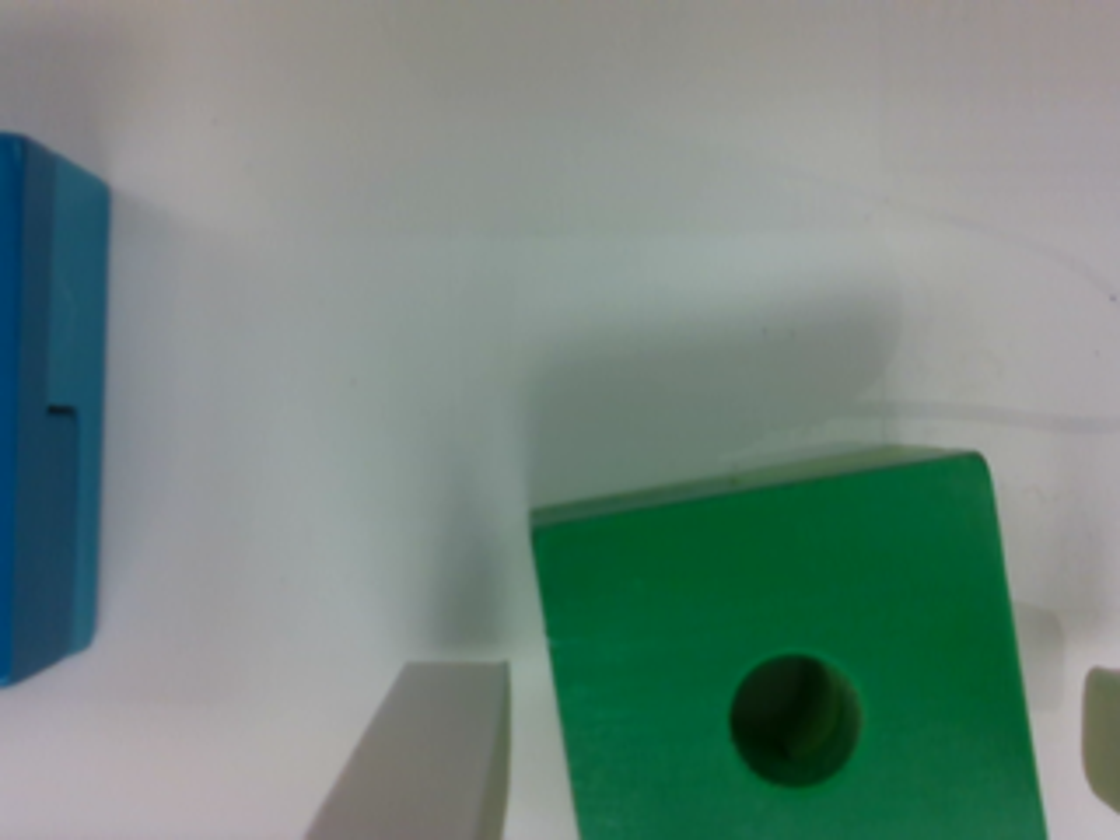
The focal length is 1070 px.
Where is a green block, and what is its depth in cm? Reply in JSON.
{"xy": [782, 642], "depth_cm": 13.6}
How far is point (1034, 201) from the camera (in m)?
0.17
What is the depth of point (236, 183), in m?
0.16
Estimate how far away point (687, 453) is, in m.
0.17
